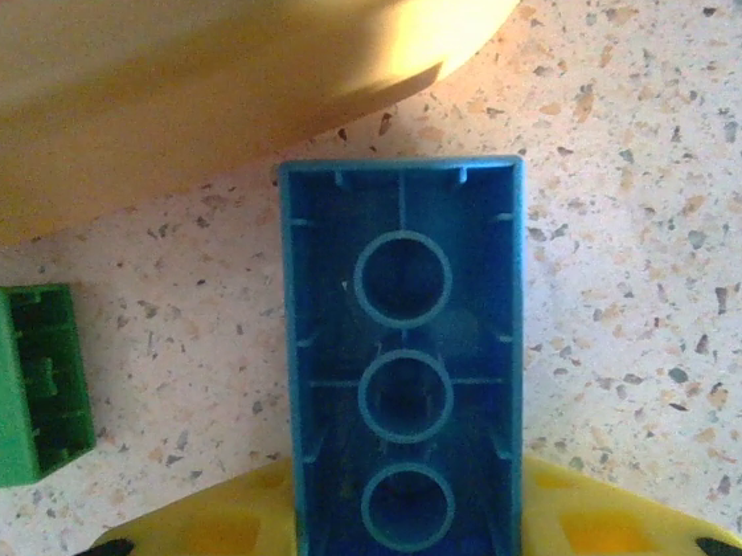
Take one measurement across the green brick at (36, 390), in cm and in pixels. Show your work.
Real size ≈ 3.1 cm
Opposite edges: (36, 286), (36, 479)
Size in the image = 479 - 286 = 193 px
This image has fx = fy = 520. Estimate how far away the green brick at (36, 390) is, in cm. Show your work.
Depth = focal length · real size / size in the image = 520 · 3.1 / 193 = 8.4 cm
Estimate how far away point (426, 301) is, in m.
0.077
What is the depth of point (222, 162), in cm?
8.2
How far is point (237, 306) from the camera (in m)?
0.094
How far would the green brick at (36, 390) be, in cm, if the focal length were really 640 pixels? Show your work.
Depth = focal length · real size / size in the image = 640 · 3.1 / 193 = 10.3 cm
